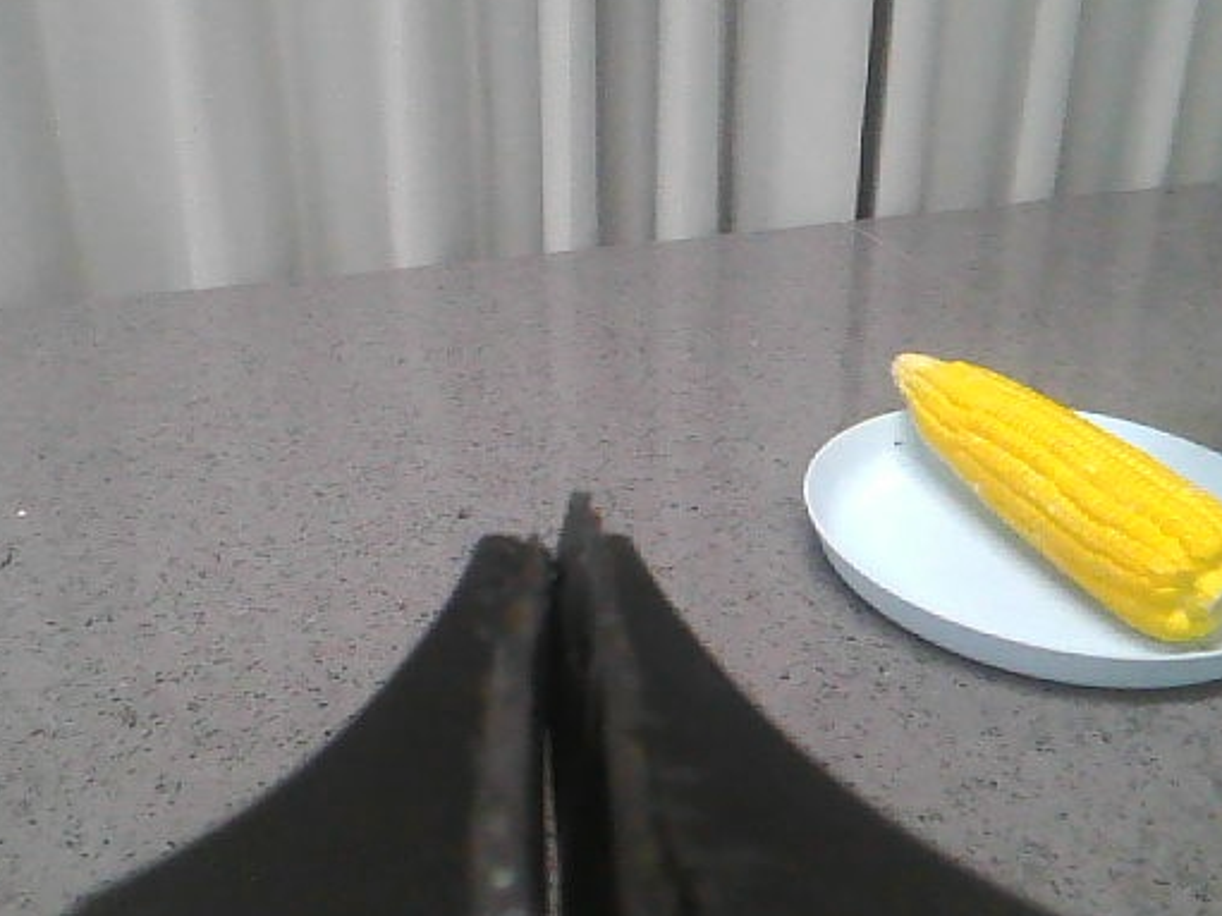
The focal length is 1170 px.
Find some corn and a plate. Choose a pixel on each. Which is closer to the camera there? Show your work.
Corn: pixel (1122, 524), depth: about 39.9 cm
Plate: pixel (905, 534), depth: about 46.3 cm
Depths: 39.9 < 46.3
Closer to the camera: corn
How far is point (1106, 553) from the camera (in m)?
0.398
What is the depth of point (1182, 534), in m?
0.388
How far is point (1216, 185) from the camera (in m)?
0.944
